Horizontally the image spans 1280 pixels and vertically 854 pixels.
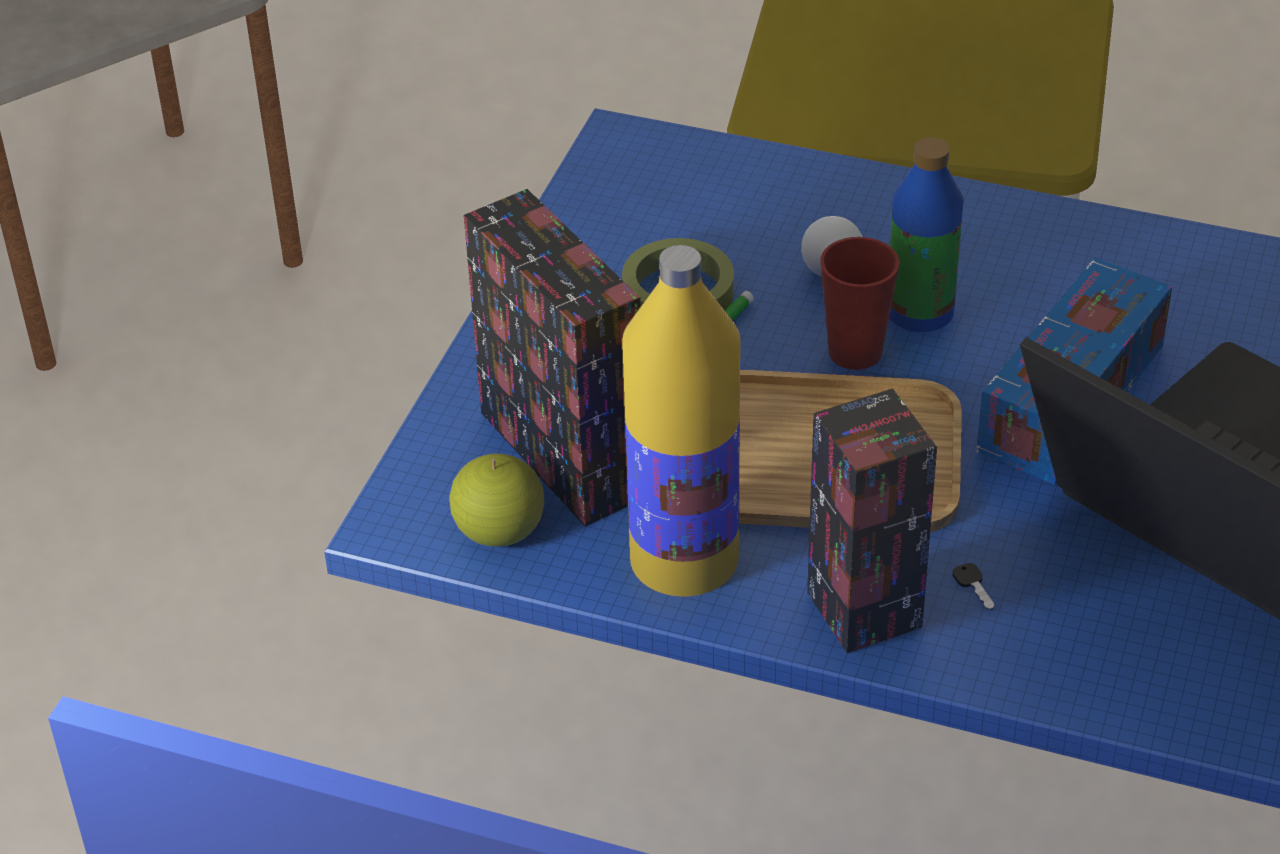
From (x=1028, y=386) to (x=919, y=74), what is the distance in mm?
1076

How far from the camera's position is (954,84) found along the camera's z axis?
3.036 meters

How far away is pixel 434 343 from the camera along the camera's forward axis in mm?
3407

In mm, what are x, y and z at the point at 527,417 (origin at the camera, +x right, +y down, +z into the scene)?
(-93, -8, 2057)

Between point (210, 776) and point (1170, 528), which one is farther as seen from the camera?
point (1170, 528)

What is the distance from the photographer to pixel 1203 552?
1953 millimetres

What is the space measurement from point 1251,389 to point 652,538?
557 millimetres

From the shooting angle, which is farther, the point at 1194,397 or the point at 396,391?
the point at 396,391

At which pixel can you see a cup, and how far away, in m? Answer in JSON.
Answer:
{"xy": [858, 299], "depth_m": 2.113}

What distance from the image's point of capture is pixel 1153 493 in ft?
6.323

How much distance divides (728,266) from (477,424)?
0.284 meters

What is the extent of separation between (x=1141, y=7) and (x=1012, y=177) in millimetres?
1180

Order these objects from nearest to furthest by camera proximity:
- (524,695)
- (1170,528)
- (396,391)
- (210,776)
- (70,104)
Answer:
(210,776), (1170,528), (524,695), (396,391), (70,104)

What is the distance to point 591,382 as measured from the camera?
6.379 ft

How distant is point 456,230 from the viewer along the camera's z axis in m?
3.587

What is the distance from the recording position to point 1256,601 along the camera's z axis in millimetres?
1959

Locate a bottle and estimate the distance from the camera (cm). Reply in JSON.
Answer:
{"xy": [682, 433], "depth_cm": 186.4}

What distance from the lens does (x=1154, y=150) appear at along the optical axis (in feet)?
12.105

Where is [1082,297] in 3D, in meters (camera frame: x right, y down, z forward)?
(0.379, -0.111, 2.135)
